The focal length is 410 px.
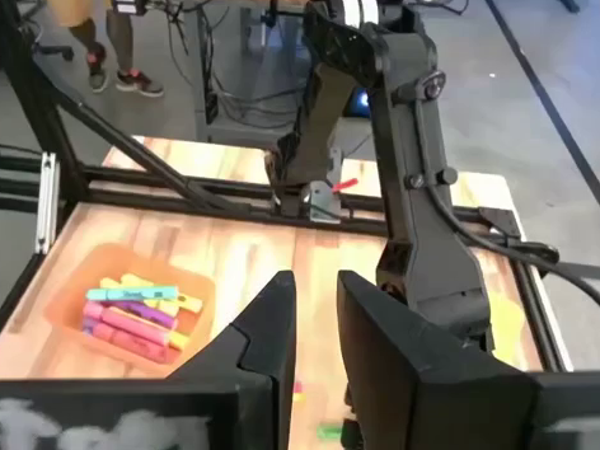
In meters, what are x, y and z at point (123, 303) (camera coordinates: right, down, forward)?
(-0.236, 0.104, 0.543)

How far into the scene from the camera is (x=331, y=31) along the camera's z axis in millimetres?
330

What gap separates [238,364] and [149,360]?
49.6 centimetres

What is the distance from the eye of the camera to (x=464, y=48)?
121.40 inches

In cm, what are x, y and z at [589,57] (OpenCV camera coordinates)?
(218.1, -126.3, 317.0)

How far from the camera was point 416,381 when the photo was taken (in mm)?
63

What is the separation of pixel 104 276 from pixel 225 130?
1.36 m

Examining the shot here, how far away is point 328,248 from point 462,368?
1.994ft

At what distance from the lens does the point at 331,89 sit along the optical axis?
0.43 meters

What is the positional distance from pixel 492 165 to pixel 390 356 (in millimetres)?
2369

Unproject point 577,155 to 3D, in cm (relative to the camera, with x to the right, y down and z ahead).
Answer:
(153.3, -38.4, 232.6)

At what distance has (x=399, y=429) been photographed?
0.233 feet

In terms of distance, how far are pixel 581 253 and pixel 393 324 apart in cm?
214.3

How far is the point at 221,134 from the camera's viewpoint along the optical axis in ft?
6.05

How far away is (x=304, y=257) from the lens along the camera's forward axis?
0.65 meters

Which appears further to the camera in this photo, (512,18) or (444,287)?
(512,18)

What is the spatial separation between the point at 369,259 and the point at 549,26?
387.7 centimetres

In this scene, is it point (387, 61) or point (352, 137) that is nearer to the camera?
point (387, 61)

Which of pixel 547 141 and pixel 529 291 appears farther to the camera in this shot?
pixel 547 141

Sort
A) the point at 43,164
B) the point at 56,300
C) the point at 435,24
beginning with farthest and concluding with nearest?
the point at 435,24 > the point at 43,164 > the point at 56,300

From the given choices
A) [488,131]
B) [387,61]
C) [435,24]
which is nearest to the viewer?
[387,61]

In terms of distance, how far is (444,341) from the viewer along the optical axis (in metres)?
0.07

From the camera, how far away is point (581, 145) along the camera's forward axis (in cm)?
239.5
